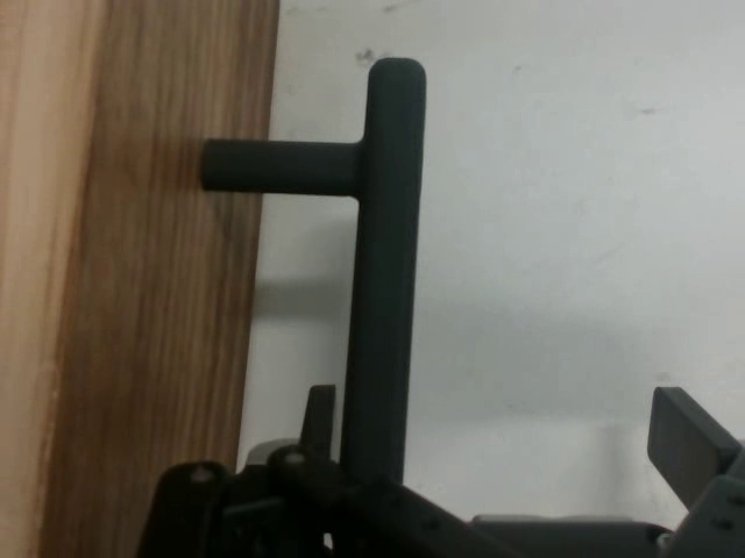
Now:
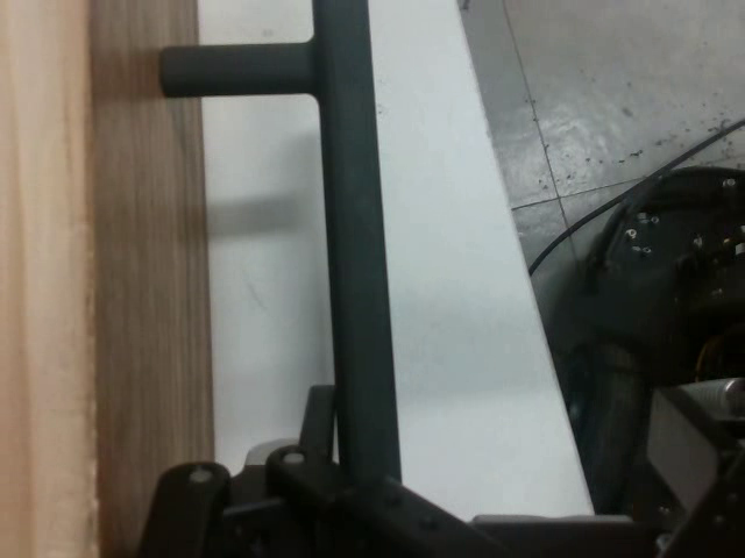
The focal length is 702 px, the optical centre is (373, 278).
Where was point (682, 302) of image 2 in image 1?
out of view
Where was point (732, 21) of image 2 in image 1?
out of view
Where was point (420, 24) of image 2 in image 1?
out of view
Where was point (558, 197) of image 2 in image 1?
out of view
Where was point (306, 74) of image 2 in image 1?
moved
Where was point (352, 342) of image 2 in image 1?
moved
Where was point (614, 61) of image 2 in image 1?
out of view
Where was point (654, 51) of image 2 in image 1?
out of view
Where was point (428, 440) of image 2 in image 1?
out of view
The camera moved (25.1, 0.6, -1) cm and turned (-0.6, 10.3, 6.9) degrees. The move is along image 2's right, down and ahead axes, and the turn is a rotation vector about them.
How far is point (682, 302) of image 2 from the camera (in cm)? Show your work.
In image 1: out of view, so can't triangulate
Depth by eye: about 67.0 cm
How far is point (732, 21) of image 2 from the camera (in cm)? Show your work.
In image 1: out of view, so can't triangulate
Depth by eye: about 91.1 cm
